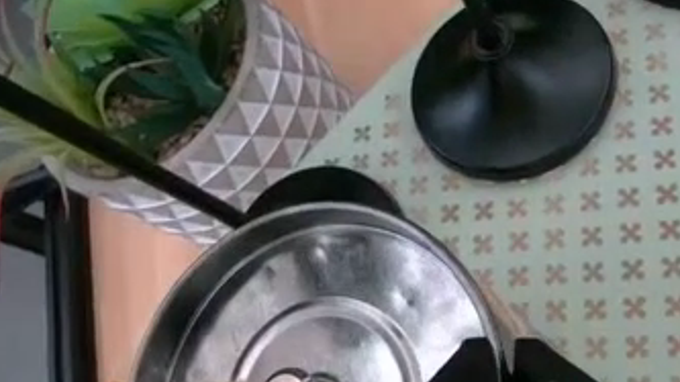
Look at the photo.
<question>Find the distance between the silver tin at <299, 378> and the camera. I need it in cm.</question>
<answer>12.3</answer>
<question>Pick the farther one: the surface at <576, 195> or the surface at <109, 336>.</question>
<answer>surface at <109, 336></answer>
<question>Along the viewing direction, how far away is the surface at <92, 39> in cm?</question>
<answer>28.6</answer>
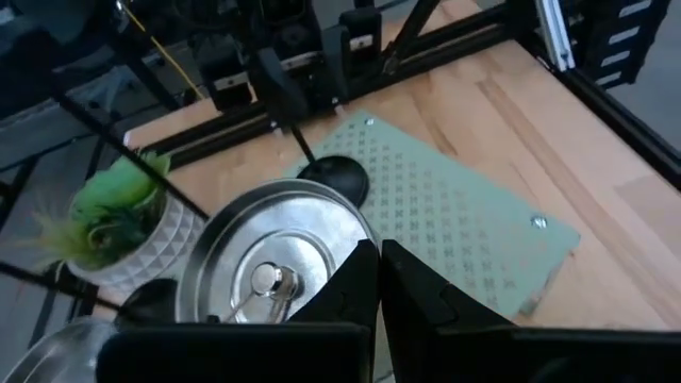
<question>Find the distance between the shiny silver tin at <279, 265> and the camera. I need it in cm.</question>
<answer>13.0</answer>
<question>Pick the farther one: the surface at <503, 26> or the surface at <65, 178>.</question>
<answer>surface at <65, 178></answer>
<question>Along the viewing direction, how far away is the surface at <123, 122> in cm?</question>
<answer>246.5</answer>
